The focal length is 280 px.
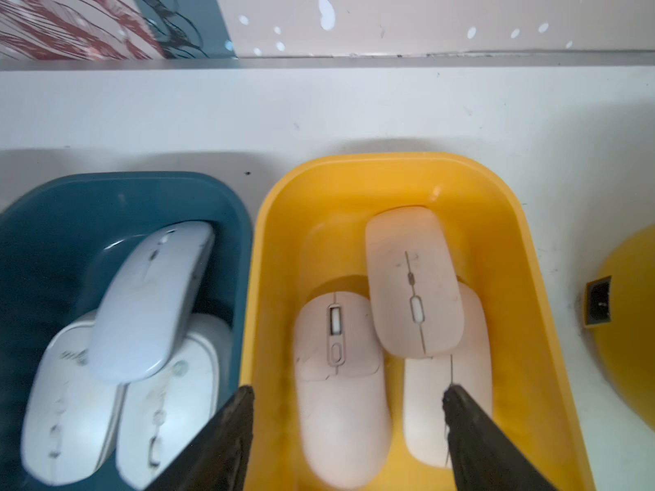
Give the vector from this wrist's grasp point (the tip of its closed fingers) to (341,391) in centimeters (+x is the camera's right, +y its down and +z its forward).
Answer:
(0.0, 3.0, 6.6)

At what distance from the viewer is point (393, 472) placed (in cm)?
17.6

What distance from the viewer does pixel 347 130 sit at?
27.2 cm

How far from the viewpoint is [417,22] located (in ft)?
0.974

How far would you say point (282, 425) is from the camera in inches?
7.02

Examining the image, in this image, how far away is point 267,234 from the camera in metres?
0.172

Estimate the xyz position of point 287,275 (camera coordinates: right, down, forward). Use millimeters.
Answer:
(-28, 20, 203)

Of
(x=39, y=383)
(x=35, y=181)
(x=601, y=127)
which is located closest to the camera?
(x=39, y=383)

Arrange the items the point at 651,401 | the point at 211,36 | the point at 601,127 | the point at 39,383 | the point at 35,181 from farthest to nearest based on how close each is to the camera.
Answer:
the point at 211,36 > the point at 35,181 > the point at 601,127 > the point at 39,383 > the point at 651,401

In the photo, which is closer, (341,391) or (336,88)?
(341,391)

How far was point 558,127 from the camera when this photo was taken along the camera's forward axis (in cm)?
25.3

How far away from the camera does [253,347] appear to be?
0.486 feet

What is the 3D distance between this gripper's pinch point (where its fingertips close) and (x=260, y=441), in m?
0.081

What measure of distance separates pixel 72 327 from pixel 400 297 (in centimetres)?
21.6

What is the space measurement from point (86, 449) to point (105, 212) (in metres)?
0.144

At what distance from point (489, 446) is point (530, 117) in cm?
30.4

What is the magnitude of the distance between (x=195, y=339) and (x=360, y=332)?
4.18 inches

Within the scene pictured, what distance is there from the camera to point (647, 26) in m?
0.278

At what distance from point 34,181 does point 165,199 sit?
0.176 m

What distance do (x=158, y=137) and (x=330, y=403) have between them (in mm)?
279

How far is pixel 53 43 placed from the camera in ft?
1.143

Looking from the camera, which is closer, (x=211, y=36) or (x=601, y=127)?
(x=601, y=127)

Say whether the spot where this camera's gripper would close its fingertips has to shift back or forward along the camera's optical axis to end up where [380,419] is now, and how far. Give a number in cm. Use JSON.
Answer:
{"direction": "forward", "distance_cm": 6.6}

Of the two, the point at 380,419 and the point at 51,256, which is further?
the point at 51,256

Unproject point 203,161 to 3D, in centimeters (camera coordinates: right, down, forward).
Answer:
(-11.6, -7.5, 27.2)

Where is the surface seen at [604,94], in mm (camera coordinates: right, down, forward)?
(288, -146, 261)

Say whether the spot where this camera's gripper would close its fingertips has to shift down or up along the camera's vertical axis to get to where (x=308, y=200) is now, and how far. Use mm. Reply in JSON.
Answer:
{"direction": "up", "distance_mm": 80}
